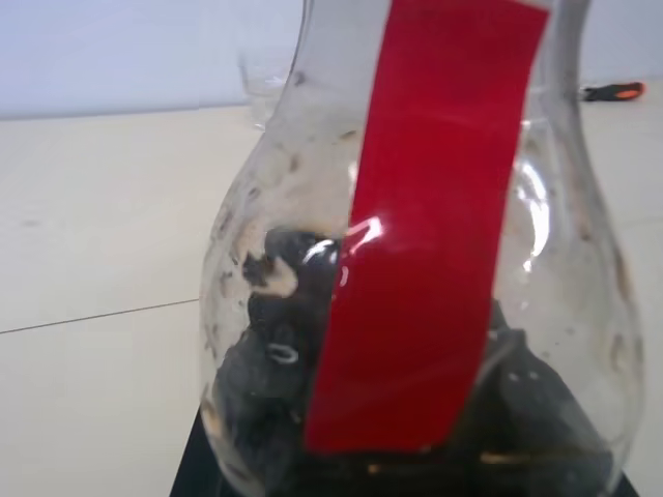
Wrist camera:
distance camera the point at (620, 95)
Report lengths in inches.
21.1 inches
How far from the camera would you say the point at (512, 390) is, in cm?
7.8 centimeters
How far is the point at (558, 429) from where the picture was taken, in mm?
67 millimeters
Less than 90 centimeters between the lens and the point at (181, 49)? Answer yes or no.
Yes
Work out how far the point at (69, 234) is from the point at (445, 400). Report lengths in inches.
11.4 inches
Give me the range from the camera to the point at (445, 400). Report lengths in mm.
89 millimeters
